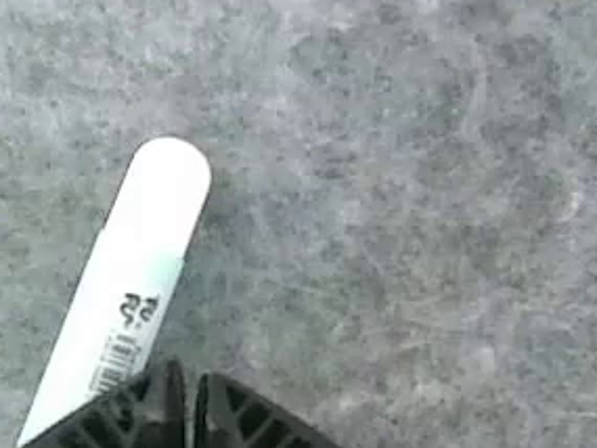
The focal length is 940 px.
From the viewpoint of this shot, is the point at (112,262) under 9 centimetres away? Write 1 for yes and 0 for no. 0
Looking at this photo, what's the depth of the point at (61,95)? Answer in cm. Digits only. 14
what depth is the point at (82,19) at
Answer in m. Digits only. 0.14
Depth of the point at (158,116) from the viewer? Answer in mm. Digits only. 142
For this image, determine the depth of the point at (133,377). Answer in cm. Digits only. 12
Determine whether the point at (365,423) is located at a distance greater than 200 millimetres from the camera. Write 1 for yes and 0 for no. 0
